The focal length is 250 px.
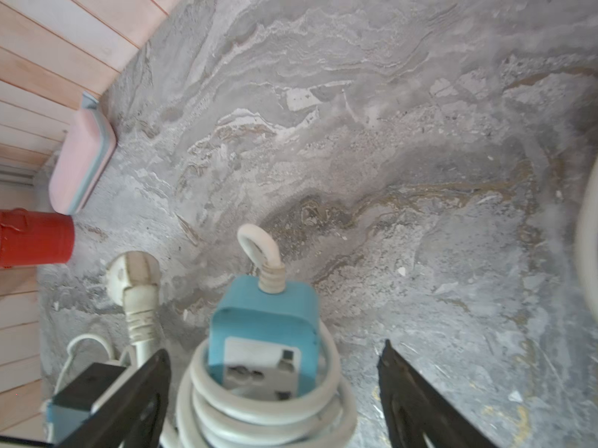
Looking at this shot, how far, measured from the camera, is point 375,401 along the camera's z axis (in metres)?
0.194

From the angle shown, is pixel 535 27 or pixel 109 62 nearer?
pixel 535 27

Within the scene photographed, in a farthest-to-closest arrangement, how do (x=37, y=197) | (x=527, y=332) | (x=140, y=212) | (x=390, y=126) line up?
1. (x=37, y=197)
2. (x=140, y=212)
3. (x=390, y=126)
4. (x=527, y=332)

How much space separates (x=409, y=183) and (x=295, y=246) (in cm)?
10.3

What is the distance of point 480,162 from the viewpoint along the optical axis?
0.174 metres

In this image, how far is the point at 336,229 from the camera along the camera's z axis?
0.213 metres

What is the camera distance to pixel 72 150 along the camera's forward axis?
1.185ft

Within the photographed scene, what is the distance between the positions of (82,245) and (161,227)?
0.755 feet

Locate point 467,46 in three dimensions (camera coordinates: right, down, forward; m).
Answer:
(0.113, -0.113, 0.180)

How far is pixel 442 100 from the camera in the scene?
0.606 feet

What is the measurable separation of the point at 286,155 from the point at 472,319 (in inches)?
7.20

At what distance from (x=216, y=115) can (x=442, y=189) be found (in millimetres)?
238

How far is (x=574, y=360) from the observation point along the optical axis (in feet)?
0.498

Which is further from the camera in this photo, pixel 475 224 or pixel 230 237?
pixel 230 237

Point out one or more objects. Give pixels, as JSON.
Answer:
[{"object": "cord", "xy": [262, 407]}, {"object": "strip", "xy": [266, 321]}, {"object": "plug", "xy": [134, 271]}]

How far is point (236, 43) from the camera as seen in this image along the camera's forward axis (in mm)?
273

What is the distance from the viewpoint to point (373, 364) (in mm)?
195

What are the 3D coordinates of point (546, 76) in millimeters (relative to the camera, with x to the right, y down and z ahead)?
(146, -82, 162)
